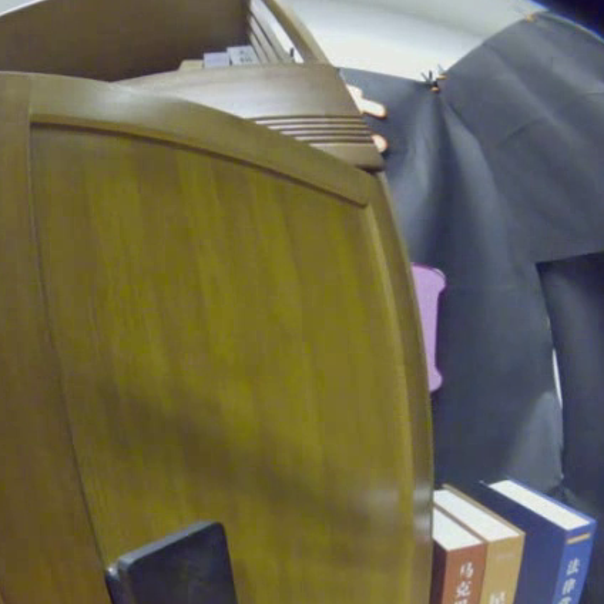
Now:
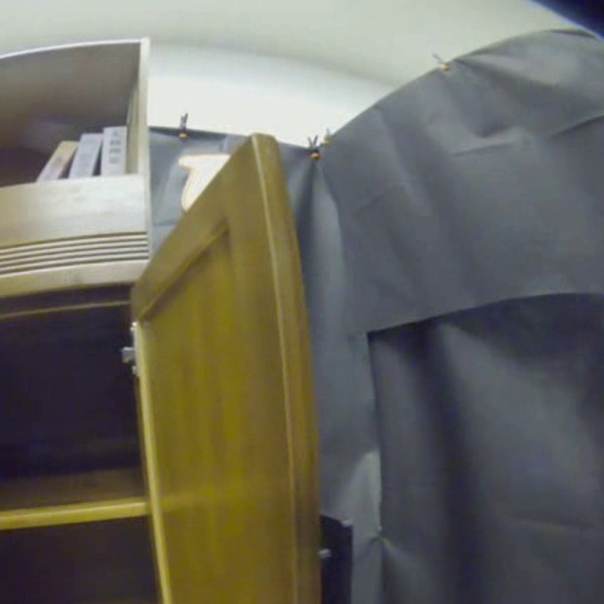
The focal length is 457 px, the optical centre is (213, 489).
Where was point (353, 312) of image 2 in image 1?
[518, 242]
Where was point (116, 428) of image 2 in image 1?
hidden
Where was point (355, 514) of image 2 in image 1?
[534, 459]
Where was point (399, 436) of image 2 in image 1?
[581, 376]
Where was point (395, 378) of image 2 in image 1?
[574, 313]
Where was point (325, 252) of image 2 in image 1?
[475, 179]
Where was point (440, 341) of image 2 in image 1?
out of view
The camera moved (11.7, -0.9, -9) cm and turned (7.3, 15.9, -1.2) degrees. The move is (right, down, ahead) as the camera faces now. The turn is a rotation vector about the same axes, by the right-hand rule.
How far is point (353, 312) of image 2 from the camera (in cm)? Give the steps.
Same point in image 1: (518, 242)
Lens distortion: too large to triangulate
Estimated depth ≈ 108.6 cm
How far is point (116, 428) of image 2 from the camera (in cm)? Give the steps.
Same point in image 1: hidden, so can't triangulate
Estimated depth ≈ 73.1 cm
